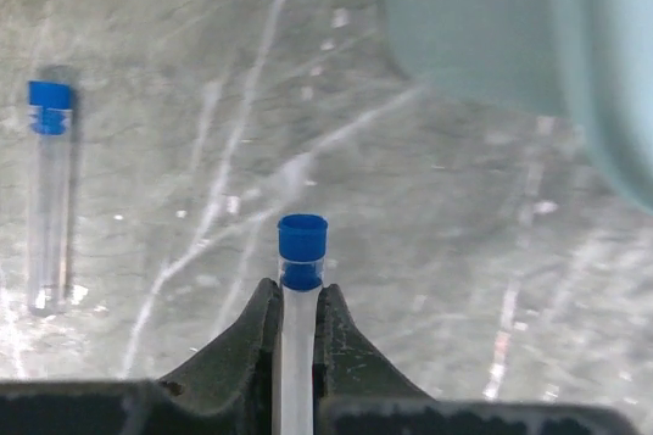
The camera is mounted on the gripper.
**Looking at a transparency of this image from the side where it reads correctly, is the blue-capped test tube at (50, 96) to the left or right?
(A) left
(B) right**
A

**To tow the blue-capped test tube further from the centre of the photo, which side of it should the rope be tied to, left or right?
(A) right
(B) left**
B

